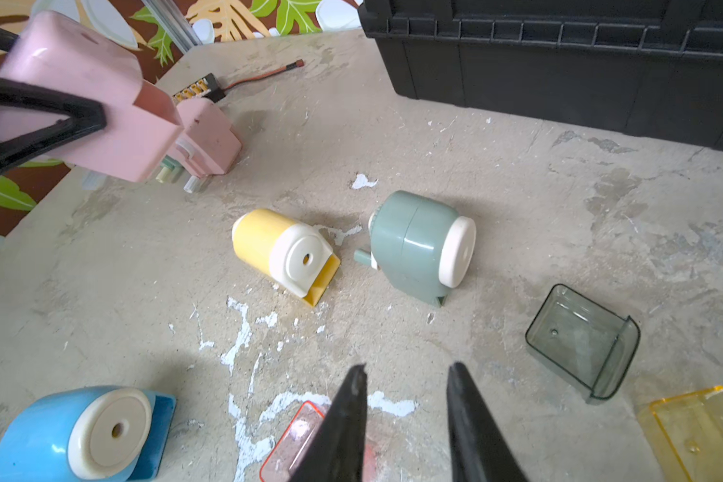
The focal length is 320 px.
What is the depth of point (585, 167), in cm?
31.8
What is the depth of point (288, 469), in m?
0.239
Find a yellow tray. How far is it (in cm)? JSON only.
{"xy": [708, 435], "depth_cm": 19.5}
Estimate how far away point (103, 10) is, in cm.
63.0
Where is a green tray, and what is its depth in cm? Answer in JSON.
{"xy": [583, 345], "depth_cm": 23.6}
